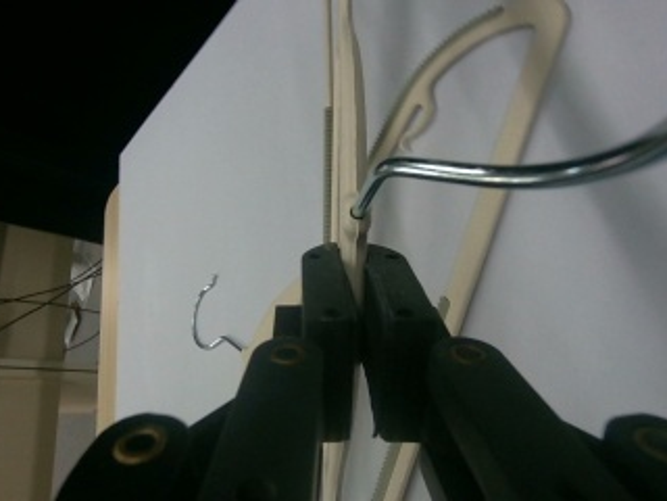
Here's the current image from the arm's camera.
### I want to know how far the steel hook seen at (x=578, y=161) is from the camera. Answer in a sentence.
From the viewpoint of this photo, the steel hook seen at (x=578, y=161) is 17.3cm away.

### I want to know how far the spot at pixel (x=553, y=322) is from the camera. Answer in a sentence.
From the viewpoint of this photo, the spot at pixel (x=553, y=322) is 17.1cm away.

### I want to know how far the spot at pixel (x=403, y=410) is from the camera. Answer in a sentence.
From the viewpoint of this photo, the spot at pixel (x=403, y=410) is 8.2cm away.

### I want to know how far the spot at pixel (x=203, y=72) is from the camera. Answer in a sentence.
From the viewpoint of this photo, the spot at pixel (x=203, y=72) is 43.6cm away.

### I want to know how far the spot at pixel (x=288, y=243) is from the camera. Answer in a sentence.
From the viewpoint of this photo, the spot at pixel (x=288, y=243) is 28.7cm away.

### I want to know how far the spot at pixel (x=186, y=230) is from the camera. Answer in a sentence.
From the viewpoint of this photo, the spot at pixel (x=186, y=230) is 38.4cm away.

